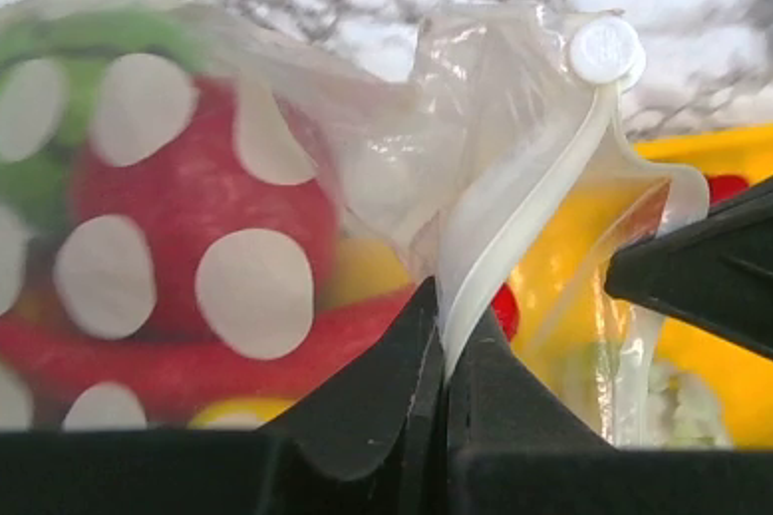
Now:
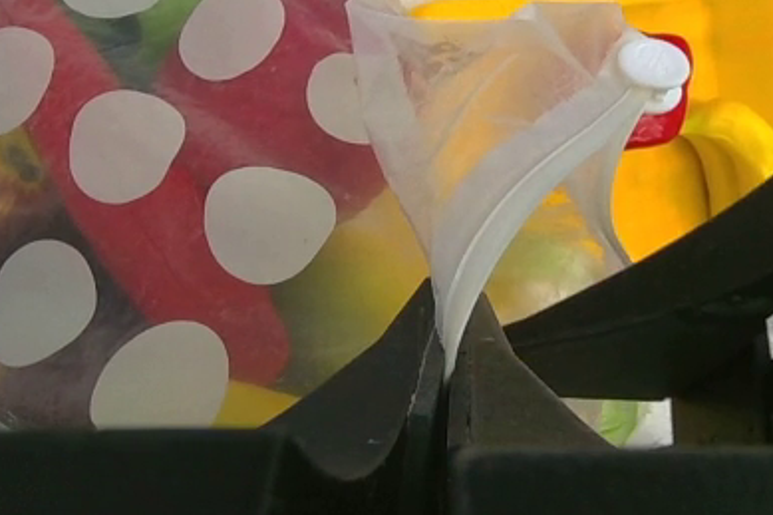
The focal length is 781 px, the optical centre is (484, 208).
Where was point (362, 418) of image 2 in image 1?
on the gripper
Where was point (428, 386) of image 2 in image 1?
on the gripper
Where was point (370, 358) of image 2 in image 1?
on the gripper
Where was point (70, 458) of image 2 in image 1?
on the gripper
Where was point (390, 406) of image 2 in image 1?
on the gripper
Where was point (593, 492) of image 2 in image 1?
on the gripper
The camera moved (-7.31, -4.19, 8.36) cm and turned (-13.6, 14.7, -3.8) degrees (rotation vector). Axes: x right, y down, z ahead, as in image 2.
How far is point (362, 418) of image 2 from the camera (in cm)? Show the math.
In image 1: it moves with the camera, so can't triangulate
Estimated depth ≈ 8.2 cm
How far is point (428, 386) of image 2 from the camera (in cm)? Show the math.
In image 1: it moves with the camera, so can't triangulate
Estimated depth ≈ 9.3 cm
